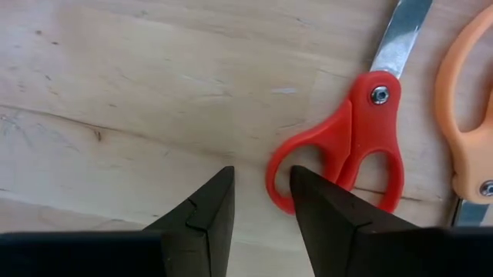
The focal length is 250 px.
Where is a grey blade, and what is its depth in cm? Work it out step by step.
Position in the image: (404, 19)
Opposite edges: (387, 29), (414, 41)
Span in pixels = sqrt((414 - 387)^2 + (41 - 29)^2) = 30 px
Real span: about 1.2 cm
Depth = focal length * real span / span in pixels = 250 * 1.2 / 30 = 10.0 cm
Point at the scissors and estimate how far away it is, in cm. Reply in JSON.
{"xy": [355, 134], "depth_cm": 10.3}
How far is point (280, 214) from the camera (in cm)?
12.7
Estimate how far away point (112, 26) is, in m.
0.10
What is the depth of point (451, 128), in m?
0.10
